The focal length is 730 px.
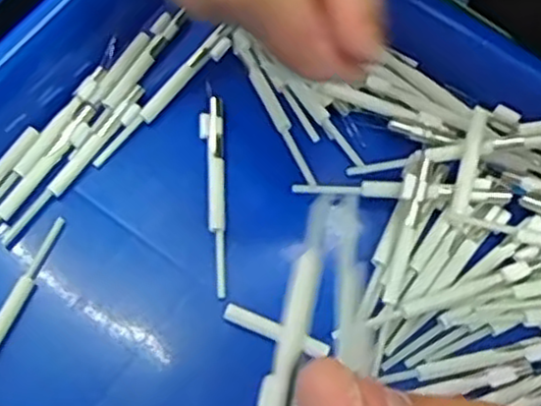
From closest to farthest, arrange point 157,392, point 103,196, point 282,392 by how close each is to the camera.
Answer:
point 282,392, point 157,392, point 103,196

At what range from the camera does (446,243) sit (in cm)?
23.8

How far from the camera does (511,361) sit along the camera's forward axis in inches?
8.86

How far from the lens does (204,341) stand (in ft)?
0.738

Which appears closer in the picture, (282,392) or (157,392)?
(282,392)

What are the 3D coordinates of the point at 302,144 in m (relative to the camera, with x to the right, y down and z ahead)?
(0.011, -0.020, 0.252)

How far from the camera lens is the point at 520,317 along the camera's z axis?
0.746 feet

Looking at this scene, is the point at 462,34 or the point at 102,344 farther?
the point at 462,34

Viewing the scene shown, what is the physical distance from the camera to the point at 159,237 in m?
0.237

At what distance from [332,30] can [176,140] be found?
0.295 ft

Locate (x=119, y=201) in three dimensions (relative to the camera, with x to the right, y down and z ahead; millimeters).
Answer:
(-50, -1, 242)

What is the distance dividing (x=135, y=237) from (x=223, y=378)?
54 mm

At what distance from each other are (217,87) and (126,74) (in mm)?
33

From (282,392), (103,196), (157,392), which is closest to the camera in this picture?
(282,392)

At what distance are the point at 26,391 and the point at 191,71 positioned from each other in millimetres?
119

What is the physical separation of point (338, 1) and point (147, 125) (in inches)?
3.87

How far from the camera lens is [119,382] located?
0.219 m

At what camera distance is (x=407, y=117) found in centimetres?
24.8

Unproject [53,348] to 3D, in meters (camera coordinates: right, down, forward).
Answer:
(-0.066, 0.044, 0.221)

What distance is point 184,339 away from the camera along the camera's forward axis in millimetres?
225

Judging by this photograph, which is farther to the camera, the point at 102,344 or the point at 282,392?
the point at 102,344

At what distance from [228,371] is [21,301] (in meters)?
0.068

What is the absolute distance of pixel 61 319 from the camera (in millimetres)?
225
